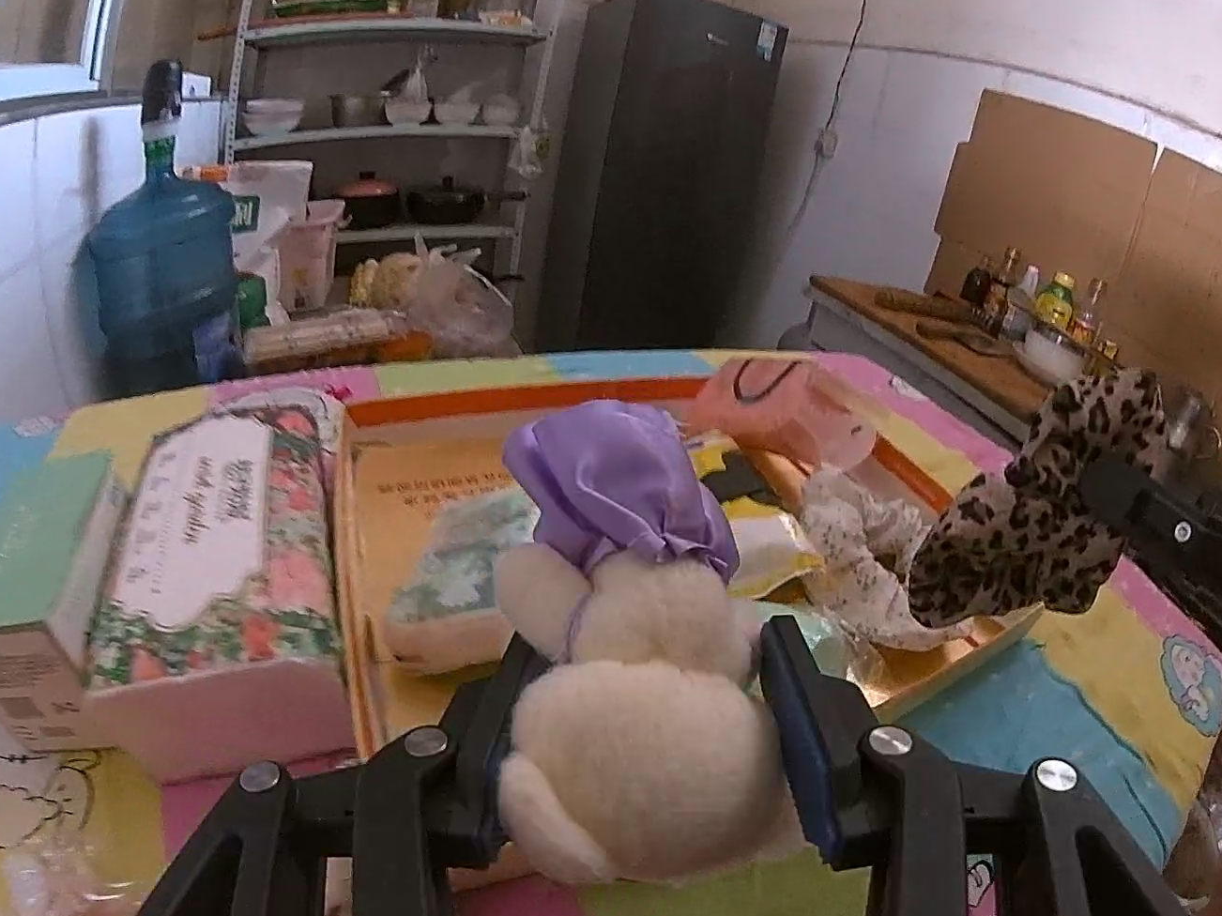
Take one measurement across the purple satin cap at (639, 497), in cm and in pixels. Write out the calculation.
Actual size ≈ 3.4 cm
Edges: (534, 540), (696, 475)
Size in the image = √((696 − 534)² + (540 − 475)²) = 175 px
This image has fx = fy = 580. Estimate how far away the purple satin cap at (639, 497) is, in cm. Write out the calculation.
Depth = focal length × actual size / size in the image = 580 × 3.4 / 175 = 11.3 cm
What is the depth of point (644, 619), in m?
0.097
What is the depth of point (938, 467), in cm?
39.3
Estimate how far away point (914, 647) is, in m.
0.216
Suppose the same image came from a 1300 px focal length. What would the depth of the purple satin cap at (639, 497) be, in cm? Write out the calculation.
Depth = focal length × actual size / size in the image = 1300 × 3.4 / 175 = 25.3 cm
